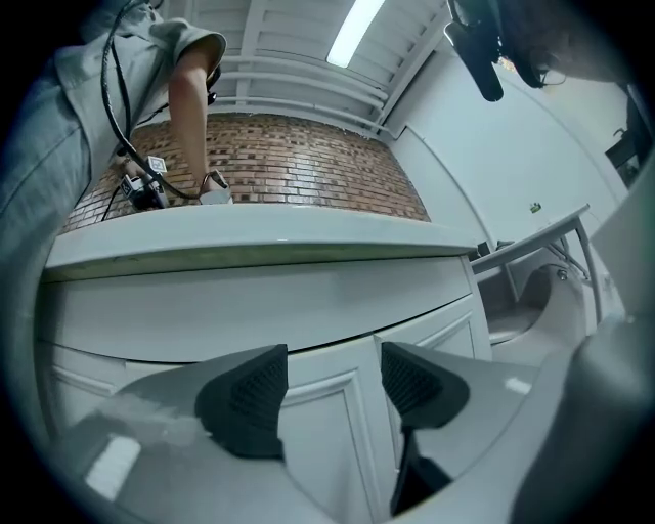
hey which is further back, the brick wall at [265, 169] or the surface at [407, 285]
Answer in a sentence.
As for the brick wall at [265, 169] and the surface at [407, 285], the farther away is the brick wall at [265, 169].
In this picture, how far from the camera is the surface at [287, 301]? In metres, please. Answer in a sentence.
Measured from the camera, the surface at [287, 301] is 0.153 metres away.
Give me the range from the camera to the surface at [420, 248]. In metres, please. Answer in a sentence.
In this image, the depth of the surface at [420, 248] is roughly 0.209 metres.
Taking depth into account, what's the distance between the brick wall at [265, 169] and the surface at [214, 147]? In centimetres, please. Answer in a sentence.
The straight-line distance between the brick wall at [265, 169] and the surface at [214, 147] is 45.8 centimetres.
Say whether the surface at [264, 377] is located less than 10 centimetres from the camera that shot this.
yes
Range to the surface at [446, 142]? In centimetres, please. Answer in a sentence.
Seen from the camera, the surface at [446, 142] lies at a depth of 96.7 centimetres.
